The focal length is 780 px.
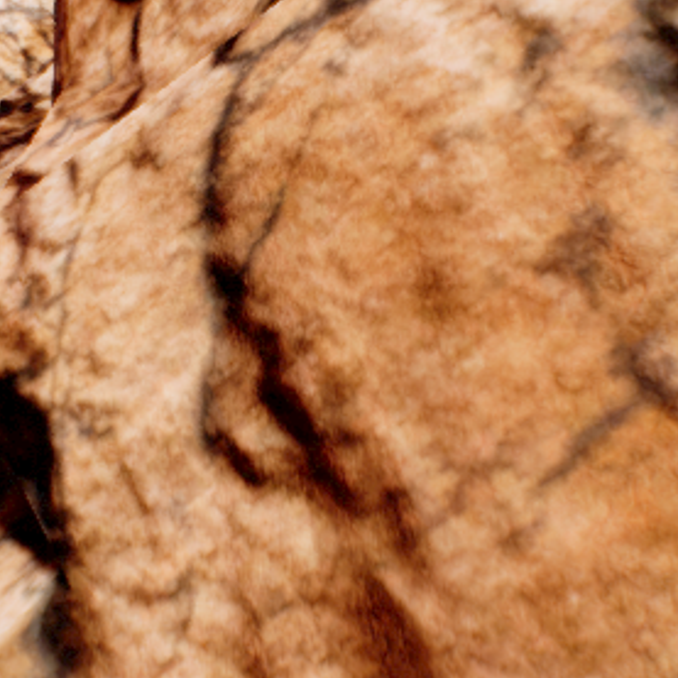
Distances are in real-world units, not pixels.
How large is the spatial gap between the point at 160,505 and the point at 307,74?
8.58 ft

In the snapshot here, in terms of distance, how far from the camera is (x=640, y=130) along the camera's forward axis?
346cm

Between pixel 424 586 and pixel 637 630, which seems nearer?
pixel 637 630

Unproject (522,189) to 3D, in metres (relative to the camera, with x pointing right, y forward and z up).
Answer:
(0.84, 3.66, 0.72)

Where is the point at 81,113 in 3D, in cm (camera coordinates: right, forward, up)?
(-235, 673, 206)

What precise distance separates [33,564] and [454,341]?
3.19m

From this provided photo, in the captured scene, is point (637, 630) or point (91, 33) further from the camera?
point (91, 33)

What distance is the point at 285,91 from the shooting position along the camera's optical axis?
4457 millimetres

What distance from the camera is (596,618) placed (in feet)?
11.4

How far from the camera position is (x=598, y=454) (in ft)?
11.3

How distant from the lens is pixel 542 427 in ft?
11.7

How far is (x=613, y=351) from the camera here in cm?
341

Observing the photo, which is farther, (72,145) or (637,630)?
(72,145)

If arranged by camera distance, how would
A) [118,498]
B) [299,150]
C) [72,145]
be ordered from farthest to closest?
[72,145] > [118,498] > [299,150]

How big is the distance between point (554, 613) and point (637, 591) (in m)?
0.36

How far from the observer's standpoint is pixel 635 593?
3.40 metres

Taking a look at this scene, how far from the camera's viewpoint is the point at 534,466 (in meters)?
3.60

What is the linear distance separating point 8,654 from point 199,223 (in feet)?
8.77

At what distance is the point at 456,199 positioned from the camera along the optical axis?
149 inches

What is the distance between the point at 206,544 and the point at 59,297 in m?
1.85

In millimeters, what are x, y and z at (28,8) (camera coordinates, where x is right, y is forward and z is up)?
(-8156, 18715, 8642)

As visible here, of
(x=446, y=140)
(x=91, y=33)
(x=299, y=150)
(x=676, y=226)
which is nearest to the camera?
(x=676, y=226)

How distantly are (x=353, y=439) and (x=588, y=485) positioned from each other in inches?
45.3
